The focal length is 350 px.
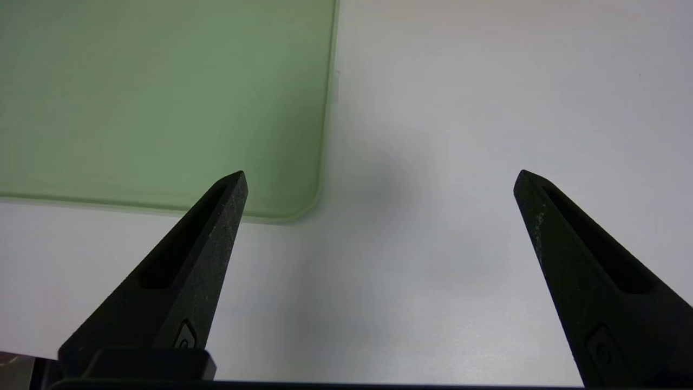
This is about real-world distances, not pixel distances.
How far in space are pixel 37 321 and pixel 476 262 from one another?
0.402 m

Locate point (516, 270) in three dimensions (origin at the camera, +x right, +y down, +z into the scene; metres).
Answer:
(0.131, 0.057, 0.274)

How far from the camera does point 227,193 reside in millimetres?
105

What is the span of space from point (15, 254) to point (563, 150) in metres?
0.507

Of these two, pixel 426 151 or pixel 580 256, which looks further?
pixel 426 151

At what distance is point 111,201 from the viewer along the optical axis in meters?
0.329

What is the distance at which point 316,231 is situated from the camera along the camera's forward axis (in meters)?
0.300

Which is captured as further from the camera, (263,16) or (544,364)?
(263,16)

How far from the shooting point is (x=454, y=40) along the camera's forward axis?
0.304 meters

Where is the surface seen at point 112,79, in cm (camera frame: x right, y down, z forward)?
(-23.5, -11.7, 34.6)

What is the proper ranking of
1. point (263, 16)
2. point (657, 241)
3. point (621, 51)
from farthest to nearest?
point (263, 16) → point (621, 51) → point (657, 241)

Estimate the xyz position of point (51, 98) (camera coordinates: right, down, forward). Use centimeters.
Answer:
(-30.2, -10.0, 35.3)

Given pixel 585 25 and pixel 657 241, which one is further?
pixel 585 25

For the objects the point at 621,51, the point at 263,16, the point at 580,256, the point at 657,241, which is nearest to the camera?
the point at 580,256

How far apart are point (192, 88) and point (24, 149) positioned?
18.7 centimetres

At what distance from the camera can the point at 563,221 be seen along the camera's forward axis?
9.1 centimetres

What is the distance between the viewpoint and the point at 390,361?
10.97 inches

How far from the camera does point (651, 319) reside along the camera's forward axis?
0.065 meters

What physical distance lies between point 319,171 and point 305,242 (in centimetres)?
6.2

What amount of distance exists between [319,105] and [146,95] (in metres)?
0.172

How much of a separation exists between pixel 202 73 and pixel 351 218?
0.199 meters

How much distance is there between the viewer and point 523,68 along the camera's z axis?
0.961 ft

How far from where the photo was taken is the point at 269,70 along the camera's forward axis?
1.060 feet
